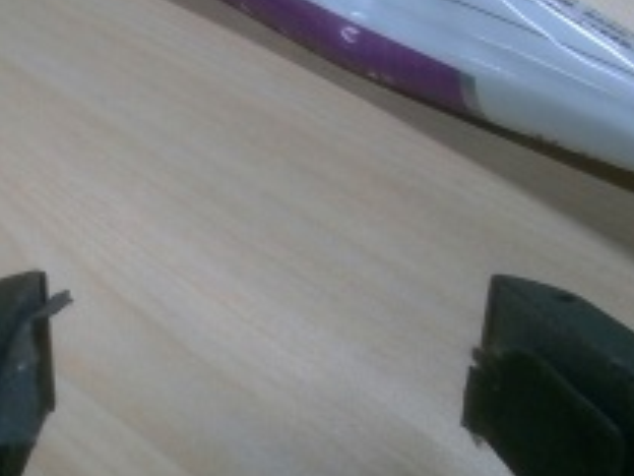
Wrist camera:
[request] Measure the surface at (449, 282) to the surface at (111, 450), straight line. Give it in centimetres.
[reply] 8.1cm
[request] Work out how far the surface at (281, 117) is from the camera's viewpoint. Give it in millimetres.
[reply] 175mm
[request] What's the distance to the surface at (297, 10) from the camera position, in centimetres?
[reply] 17.7cm
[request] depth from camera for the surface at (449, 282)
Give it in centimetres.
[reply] 15.3cm
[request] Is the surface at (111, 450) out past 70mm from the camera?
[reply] yes
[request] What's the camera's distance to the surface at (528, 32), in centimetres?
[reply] 15.3cm
